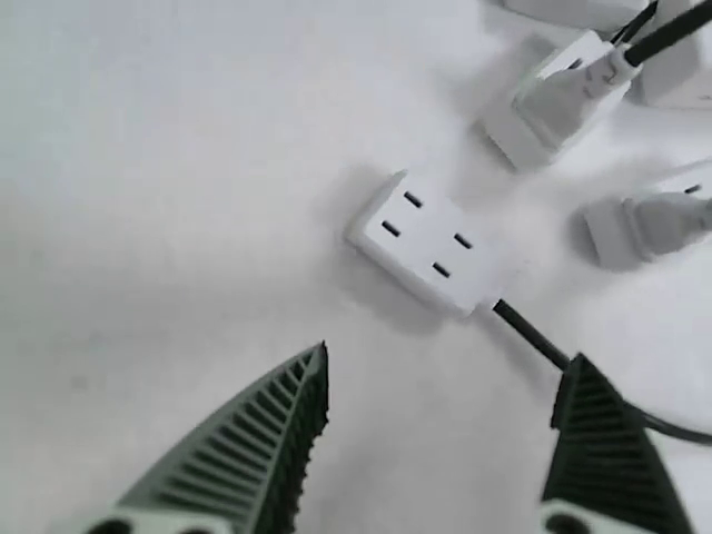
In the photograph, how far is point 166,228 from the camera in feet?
0.481

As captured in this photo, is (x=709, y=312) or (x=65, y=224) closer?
(x=65, y=224)

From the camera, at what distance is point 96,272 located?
5.70 inches

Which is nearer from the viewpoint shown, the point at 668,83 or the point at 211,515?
the point at 211,515

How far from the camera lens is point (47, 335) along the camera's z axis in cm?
14.5

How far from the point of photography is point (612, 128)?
164 mm

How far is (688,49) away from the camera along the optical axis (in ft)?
0.544

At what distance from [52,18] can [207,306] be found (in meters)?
0.092

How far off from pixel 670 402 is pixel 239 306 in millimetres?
150

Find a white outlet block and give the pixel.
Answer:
(427, 239)

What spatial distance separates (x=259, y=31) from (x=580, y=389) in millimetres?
126

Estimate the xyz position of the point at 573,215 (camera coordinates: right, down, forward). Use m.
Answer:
(0.074, -0.015, 0.164)

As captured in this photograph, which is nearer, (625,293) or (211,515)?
(211,515)

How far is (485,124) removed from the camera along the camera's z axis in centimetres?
15.8

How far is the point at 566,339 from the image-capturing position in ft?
0.550

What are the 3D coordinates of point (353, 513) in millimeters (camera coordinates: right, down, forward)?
(3, 80, 162)

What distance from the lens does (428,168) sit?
6.22 inches

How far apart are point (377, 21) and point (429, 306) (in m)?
0.088
